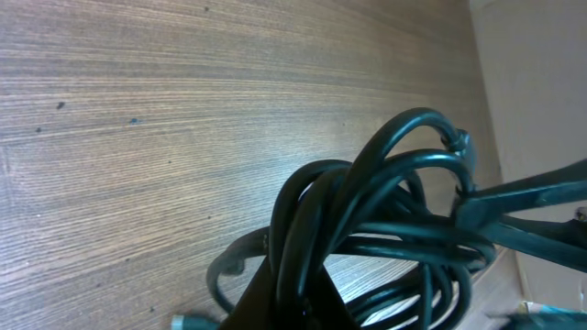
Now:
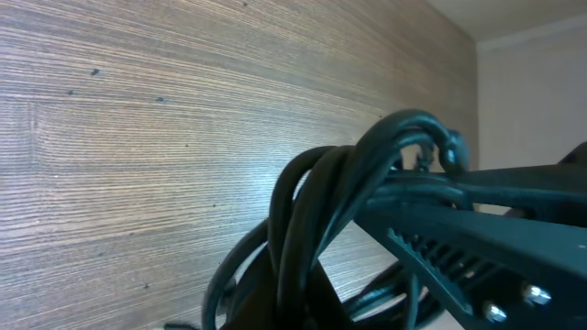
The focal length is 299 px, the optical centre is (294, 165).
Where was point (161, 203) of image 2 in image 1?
[153, 223]
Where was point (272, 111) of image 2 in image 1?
[255, 111]
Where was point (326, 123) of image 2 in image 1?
[315, 113]
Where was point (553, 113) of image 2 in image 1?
[564, 58]
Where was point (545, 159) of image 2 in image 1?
[563, 108]
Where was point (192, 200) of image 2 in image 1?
[184, 215]
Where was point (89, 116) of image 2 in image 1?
[62, 150]
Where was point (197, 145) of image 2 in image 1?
[180, 159]
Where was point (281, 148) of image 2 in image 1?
[270, 147]
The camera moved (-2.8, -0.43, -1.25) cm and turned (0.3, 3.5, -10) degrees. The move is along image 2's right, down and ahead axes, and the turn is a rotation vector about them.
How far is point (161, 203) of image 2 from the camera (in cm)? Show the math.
Same point in image 1: (153, 223)
Lens distortion: small
With the camera's turn undone = (153, 223) rotated by (-0.3, -3.5, 10) degrees = (121, 199)
Disparity in x = 121 - 161 = -40 px
Pixels from centre = 121 - 294 = -173 px
Depth = (focal length * move right - pixels from centre * move ahead) / disparity = (299 * (-2.8) - (-173) * (-1.25)) / (-40) = (-837.2 - 216.25) / (-40) = -1053.45 / (-40) = 26.3 cm
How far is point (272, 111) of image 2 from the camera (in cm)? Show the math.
Same point in image 1: (255, 111)
Lens distortion: small
With the camera's turn undone = (255, 111) rotated by (-0.3, -3.5, 10) degrees = (246, 105)
Disparity in x = 246 - 272 = -26 px
Pixels from centre = 246 - 294 = -48 px
Depth = (focal length * move right - pixels from centre * move ahead) / disparity = (299 * (-2.8) - (-48) * (-1.25)) / (-26) = (-837.2 - 60) / (-26) = -897.2 / (-26) = 34.5 cm
